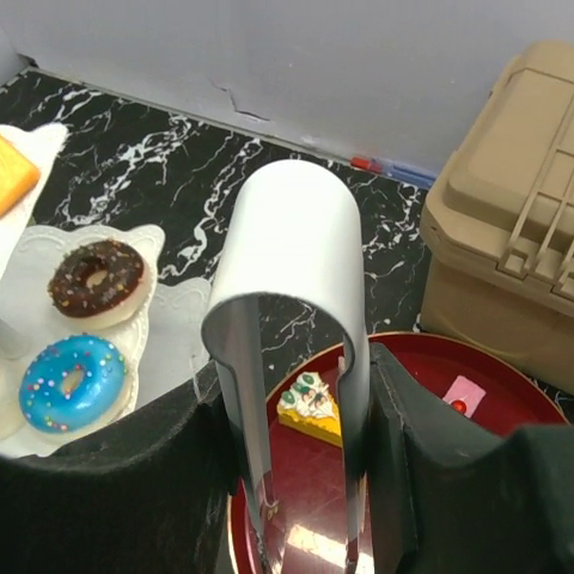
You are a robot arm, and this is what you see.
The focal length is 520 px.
Up or down in the image: which way must the chocolate donut at (x=108, y=260) move to reach the yellow cake slice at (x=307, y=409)?
Down.
Check this for me: is the chocolate donut at (x=108, y=260) wider than 4 cm? Write 1 for yes and 0 for no.
1
In terms of the image's left and right, which way does the yellow cake slice go to reach the blue donut at (x=61, y=409)?
Left.
